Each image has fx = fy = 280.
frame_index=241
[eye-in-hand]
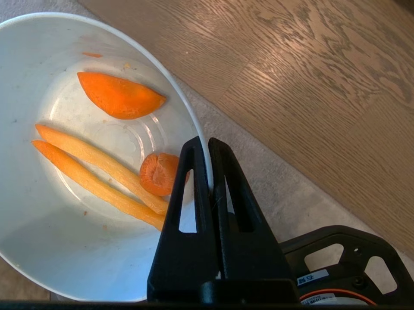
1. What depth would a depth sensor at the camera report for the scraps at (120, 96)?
~0.135 meters.
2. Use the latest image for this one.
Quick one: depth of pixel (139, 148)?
~0.152 meters.
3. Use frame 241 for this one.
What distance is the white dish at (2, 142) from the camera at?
~0.135 meters.
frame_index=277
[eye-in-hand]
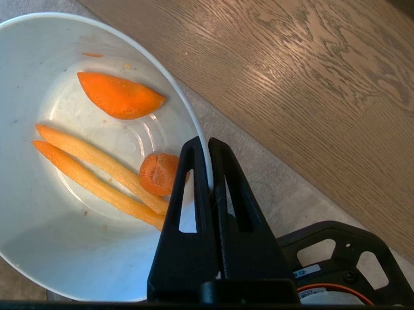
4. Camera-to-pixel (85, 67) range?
~0.135 meters.
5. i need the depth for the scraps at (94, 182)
~0.150 meters.
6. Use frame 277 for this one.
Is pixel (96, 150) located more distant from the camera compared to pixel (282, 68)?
No.
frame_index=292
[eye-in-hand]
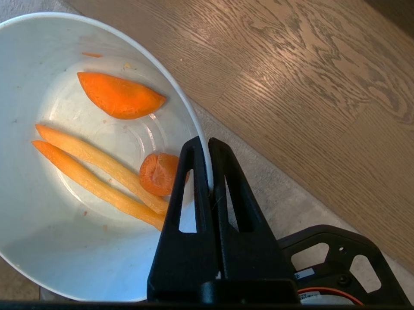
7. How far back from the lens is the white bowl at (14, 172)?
~0.141 meters.
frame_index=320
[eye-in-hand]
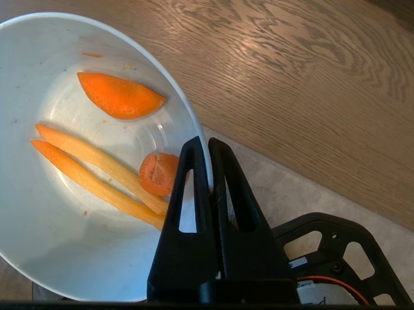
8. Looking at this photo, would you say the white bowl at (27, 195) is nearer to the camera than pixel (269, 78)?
Yes.
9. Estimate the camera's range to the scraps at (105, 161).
~0.151 meters.
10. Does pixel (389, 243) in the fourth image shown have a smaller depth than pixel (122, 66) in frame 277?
No.
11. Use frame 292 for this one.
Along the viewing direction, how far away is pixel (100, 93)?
~0.136 meters.
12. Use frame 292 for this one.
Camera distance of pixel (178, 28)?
~0.714 meters.
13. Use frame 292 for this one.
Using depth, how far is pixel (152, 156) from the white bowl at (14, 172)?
~0.076 meters.
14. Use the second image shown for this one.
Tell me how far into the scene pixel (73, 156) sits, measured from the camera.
~0.152 meters.
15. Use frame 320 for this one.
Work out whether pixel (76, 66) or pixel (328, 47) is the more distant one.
Pixel (328, 47).
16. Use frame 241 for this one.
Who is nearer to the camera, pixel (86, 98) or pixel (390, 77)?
Pixel (86, 98).
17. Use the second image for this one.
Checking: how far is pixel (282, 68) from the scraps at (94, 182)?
~0.664 meters.
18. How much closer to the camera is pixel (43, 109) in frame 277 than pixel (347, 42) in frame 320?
0.564 meters.
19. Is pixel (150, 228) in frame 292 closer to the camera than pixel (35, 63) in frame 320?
No.
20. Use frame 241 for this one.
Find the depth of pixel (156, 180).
~0.143 meters.
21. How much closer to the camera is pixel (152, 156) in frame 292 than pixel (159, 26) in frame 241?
0.558 meters.
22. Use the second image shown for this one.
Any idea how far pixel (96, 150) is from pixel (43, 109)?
~0.036 meters.
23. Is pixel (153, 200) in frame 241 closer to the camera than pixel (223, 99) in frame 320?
Yes.
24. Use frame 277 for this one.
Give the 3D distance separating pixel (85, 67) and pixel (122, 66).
~0.020 meters.
